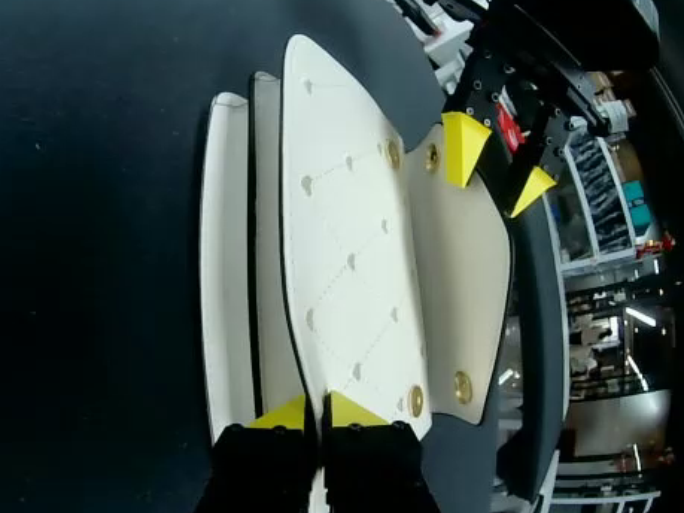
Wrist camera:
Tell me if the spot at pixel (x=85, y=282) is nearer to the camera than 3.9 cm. No.
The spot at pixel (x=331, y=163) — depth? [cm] About 12.9 cm.
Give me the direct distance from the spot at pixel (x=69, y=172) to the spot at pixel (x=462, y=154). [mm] About 192 mm.
